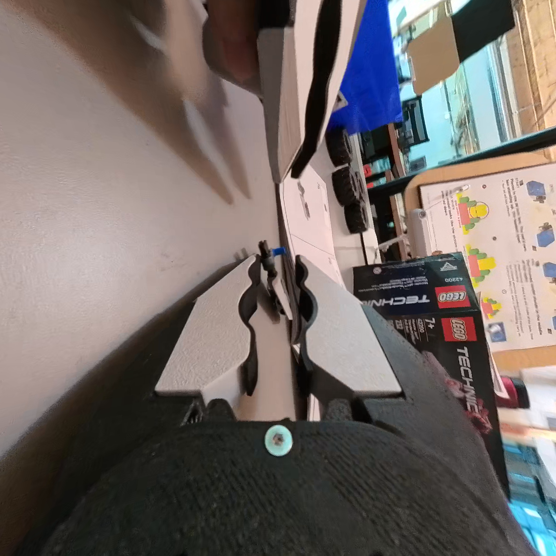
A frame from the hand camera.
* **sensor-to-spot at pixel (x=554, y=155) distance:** 354.0cm
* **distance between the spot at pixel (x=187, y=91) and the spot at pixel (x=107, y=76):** 4.7cm
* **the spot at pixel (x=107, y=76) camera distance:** 9.7cm
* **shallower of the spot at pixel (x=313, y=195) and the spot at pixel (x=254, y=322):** the spot at pixel (x=254, y=322)
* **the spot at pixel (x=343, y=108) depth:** 31.2cm
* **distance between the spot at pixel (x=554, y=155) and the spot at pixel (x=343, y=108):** 547.9cm
